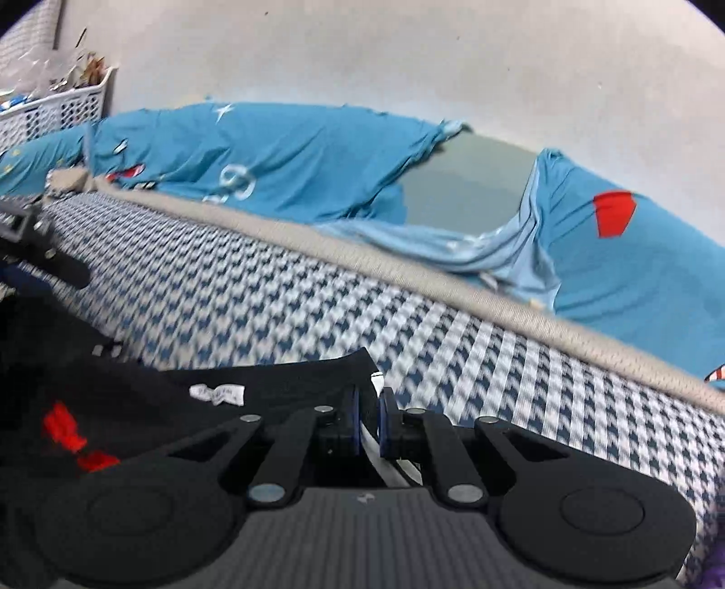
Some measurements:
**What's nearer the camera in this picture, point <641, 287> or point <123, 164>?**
point <641, 287>

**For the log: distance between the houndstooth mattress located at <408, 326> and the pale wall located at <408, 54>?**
370 mm

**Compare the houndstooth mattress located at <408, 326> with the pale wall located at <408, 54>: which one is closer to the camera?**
the houndstooth mattress

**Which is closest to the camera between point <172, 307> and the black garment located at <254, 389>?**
the black garment located at <254, 389>

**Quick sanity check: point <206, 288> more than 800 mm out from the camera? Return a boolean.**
false

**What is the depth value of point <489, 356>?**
276 mm

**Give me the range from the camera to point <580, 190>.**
285 mm

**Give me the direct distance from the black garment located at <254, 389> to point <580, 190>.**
354 mm

